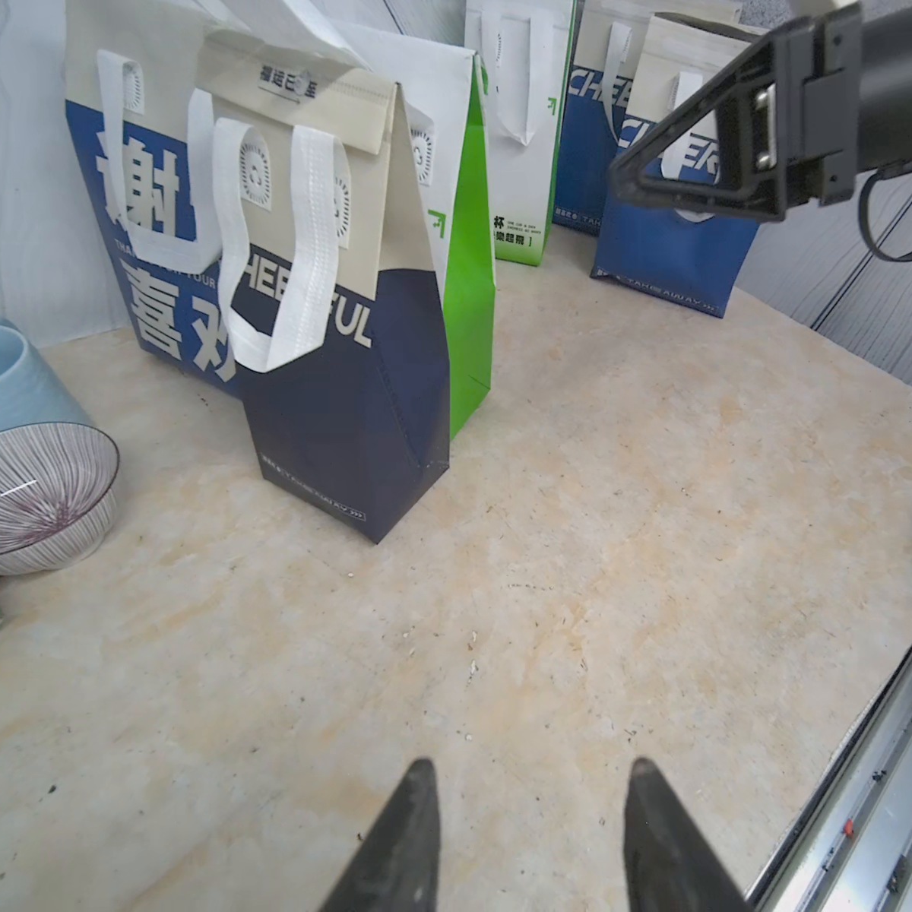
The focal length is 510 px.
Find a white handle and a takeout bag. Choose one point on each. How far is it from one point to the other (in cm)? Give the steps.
White handle: at (158, 248), depth ~ 39.4 cm
Takeout bag: at (325, 273), depth ~ 26.5 cm
Difference in the image plane ~ 19.0 cm
Depth difference = 39.4 - 26.5 = 12.9 cm
Total distance = sqrt(difference in the image plane**2 + depth difference**2) = sqrt(19.0**2 + 12.9**2) = 23.0 cm
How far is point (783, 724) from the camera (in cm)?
34.7
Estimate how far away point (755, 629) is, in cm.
39.1
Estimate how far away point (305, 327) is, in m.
0.266
